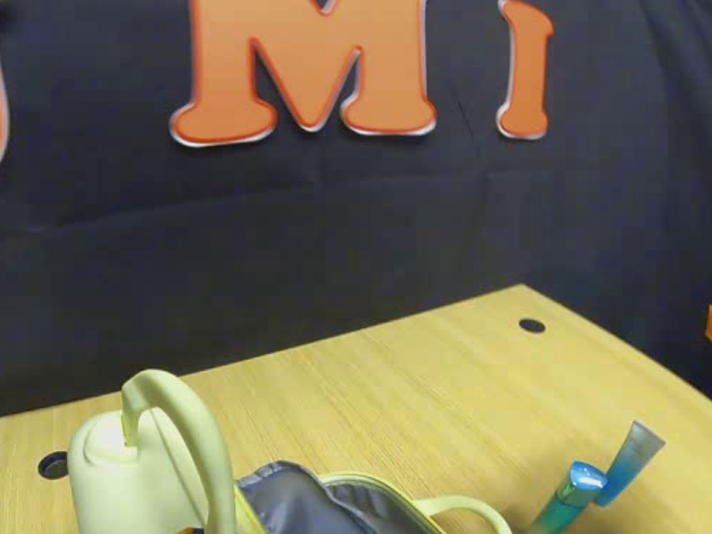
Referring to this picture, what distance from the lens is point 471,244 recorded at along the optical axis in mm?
709

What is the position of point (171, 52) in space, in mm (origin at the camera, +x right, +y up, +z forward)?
(-135, 214, 328)

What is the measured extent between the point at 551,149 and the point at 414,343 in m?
0.429

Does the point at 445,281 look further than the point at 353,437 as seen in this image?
Yes

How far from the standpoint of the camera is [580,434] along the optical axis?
1.523 feet

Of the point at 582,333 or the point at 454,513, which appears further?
the point at 582,333

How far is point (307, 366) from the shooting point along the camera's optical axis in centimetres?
60.2

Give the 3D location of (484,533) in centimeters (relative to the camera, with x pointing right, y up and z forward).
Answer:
(13.8, -25.5, 34.0)

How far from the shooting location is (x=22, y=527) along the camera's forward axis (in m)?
0.278

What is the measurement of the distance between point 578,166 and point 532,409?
47.1 cm

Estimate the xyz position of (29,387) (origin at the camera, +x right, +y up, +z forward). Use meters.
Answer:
(-0.369, -0.151, 0.406)

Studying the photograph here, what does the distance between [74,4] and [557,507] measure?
0.563 m

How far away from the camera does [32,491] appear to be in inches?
12.71

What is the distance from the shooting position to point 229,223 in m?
0.467

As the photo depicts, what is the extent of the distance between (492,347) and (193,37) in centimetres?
56.8

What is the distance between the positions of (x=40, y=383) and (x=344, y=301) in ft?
1.344

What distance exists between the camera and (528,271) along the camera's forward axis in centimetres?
80.6

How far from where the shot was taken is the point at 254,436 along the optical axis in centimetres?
46.8

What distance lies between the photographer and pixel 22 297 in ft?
1.199

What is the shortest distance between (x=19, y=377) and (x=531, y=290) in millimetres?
832

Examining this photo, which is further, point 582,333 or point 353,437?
point 582,333
